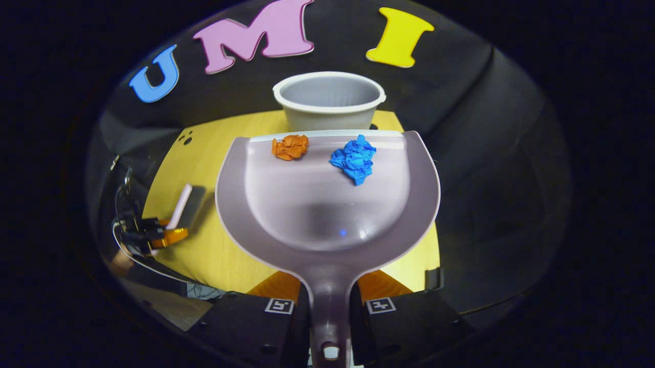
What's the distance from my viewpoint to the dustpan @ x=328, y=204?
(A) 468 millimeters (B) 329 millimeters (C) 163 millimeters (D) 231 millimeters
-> (C) 163 millimeters
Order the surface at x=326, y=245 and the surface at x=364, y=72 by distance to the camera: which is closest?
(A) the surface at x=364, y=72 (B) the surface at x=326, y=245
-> (B) the surface at x=326, y=245
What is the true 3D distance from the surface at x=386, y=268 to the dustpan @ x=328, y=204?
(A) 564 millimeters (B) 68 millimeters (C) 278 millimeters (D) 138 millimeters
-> (C) 278 millimeters
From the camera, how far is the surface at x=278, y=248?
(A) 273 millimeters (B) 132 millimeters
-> (B) 132 millimeters
